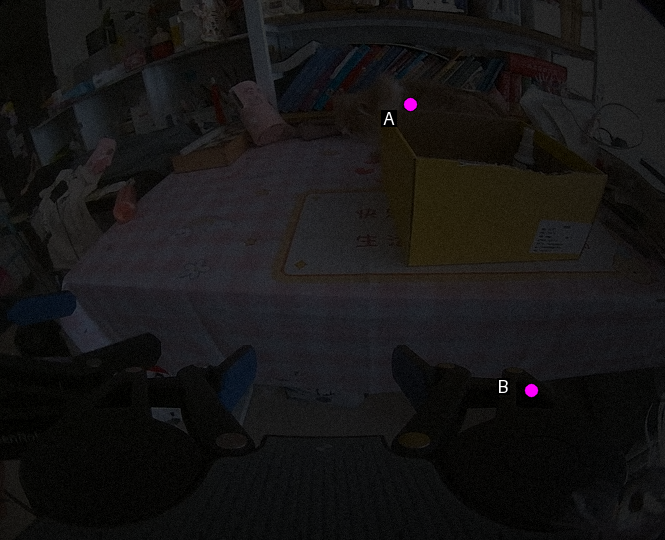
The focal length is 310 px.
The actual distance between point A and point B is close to 25.8 inches.
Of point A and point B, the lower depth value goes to point B.
